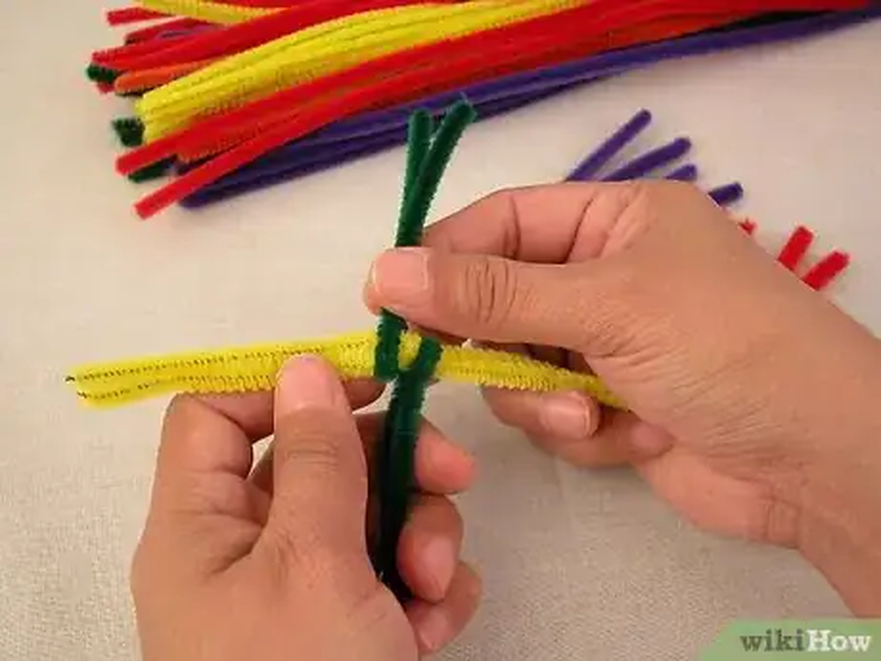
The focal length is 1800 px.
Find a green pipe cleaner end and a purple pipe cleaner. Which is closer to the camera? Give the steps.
Green pipe cleaner end: at (389, 343), depth ≈ 49.5 cm
Purple pipe cleaner: at (587, 69), depth ≈ 62.9 cm
Comparison: 49.5 < 62.9
Answer: green pipe cleaner end
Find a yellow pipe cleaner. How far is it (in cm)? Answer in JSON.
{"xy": [336, 351], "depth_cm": 49.6}
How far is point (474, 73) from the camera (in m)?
0.626
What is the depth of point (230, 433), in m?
0.493
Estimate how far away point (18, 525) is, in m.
0.533
